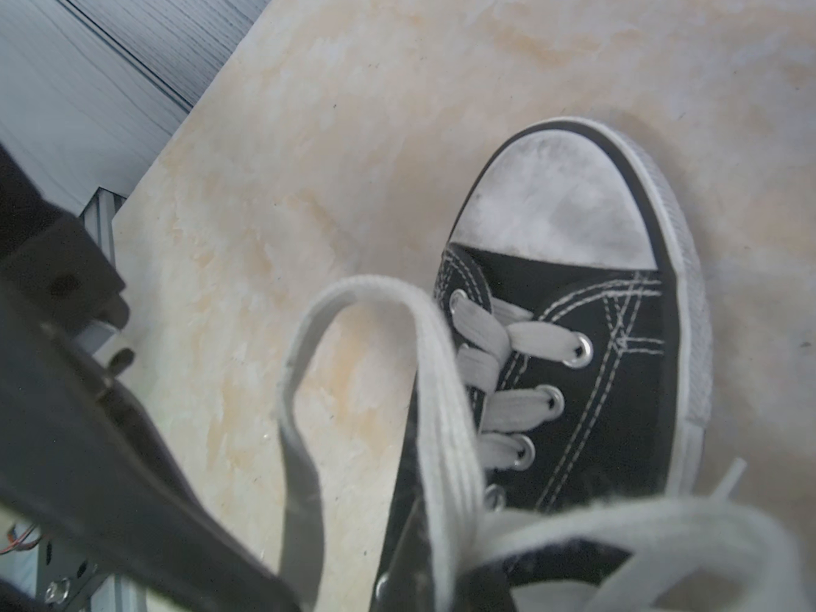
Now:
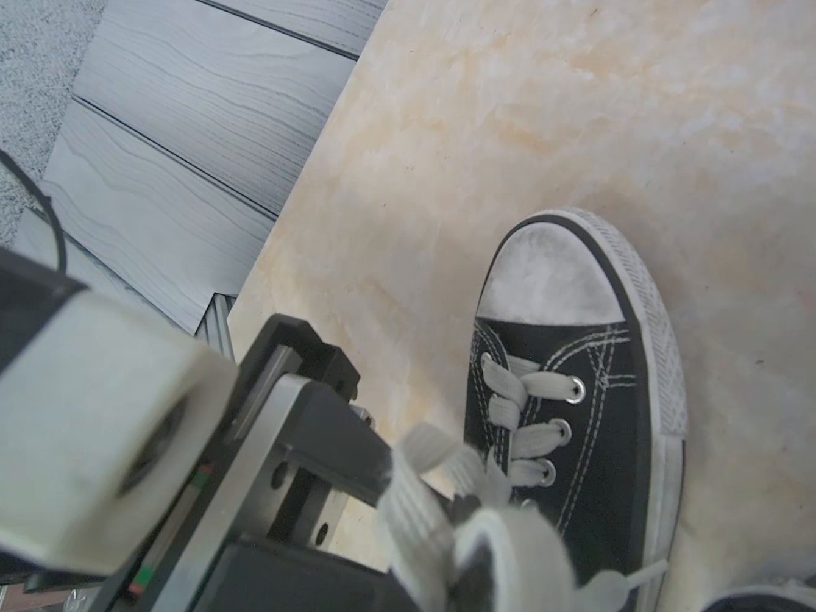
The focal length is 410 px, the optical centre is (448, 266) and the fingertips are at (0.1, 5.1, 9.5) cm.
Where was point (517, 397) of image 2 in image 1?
[498, 351]
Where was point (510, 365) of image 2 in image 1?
[494, 309]
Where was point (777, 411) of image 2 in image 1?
out of view
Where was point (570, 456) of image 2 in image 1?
[558, 435]
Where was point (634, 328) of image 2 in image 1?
[668, 281]
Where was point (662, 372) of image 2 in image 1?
[696, 341]
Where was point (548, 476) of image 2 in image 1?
[524, 458]
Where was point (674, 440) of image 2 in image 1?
[697, 429]
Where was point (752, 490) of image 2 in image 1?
[778, 500]
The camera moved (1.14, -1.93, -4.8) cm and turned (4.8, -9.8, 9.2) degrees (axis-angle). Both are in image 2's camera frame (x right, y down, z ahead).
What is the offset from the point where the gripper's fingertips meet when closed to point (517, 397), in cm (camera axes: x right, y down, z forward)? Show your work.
In image 1: (498, 351)
Lens distortion: small
With the camera's turn undone = (498, 351) rotated by (-4.8, 9.8, -9.2) degrees = (590, 376)
Parallax in x = 590 - 517 = 73 px
Pixels from centre = 590 - 448 = 142 px
Depth = (focal length * move right - pixels from centre * move ahead) / parallax = (410 * 1.14 - 142 * (-4.8)) / 73 = (467.4 - (-681.6)) / 73 = 1149 / 73 = 15.7 cm
Right of the camera ~ 2.7 cm
Down from the camera ~ 4.7 cm
Offset = (right, down, depth) - fingertips = (2.7, 4.7, 15.7) - (0.1, 5.1, 9.5) = (2.6, -0.4, 6.2) cm
Between the fingers? no
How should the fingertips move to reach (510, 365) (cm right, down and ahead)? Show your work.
In image 1: (494, 309)
Lens distortion: small
With the camera's turn undone = (494, 309) rotated by (-4.8, 9.8, -9.2) degrees = (577, 332)
Parallax in x = 577 - 510 = 67 px
Pixels from centre = 577 - 448 = 129 px
Depth = (focal length * move right - pixels from centre * move ahead) / parallax = (410 * 1.14 - 129 * (-4.8)) / 67 = (467.4 - (-619.2)) / 67 = 1086.6 / 67 = 16.2 cm
Right of the camera ~ 2.5 cm
Down from the camera ~ 3.6 cm
Offset = (right, down, depth) - fingertips = (2.5, 3.6, 16.2) - (0.1, 5.1, 9.5) = (2.4, -1.5, 6.7) cm
Between the fingers? no
